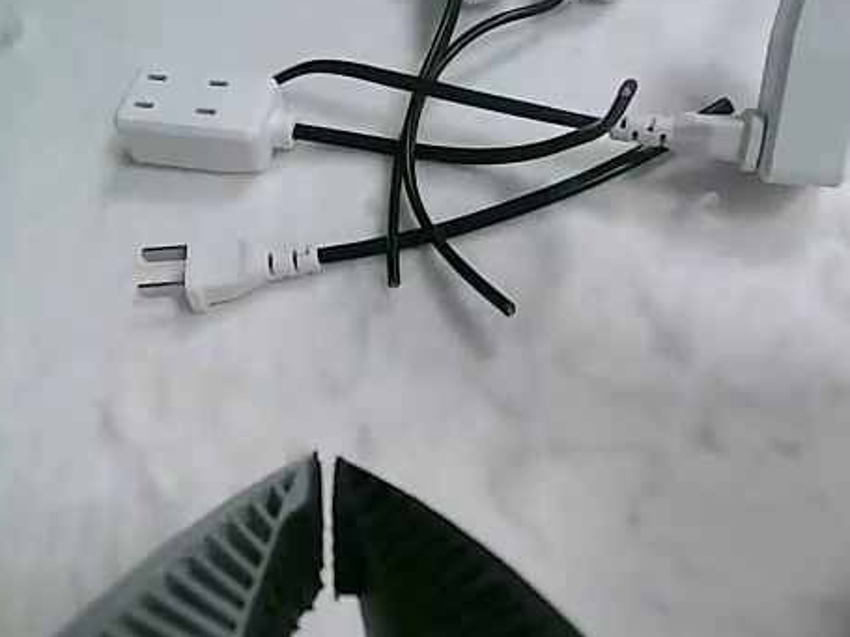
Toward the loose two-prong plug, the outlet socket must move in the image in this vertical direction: down.
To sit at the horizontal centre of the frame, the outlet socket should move right.
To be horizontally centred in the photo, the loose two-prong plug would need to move right.
